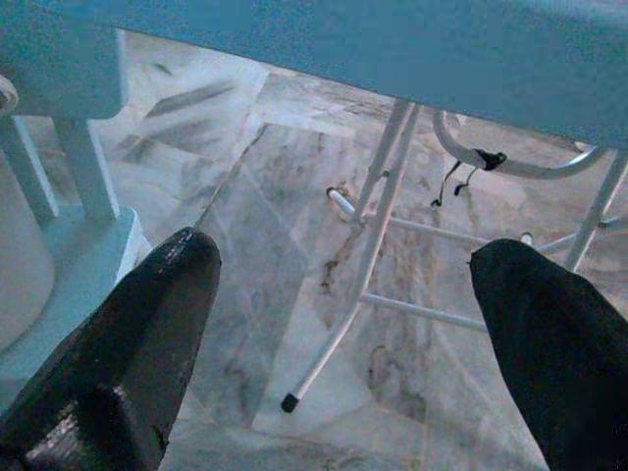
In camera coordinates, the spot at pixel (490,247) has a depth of 0.096m.
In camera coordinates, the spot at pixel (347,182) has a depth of 1.158m.
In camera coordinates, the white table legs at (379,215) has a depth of 0.691m.
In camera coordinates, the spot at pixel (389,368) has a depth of 0.820m.
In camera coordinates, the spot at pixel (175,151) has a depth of 1.165m.
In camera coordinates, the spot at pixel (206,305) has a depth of 0.094m.
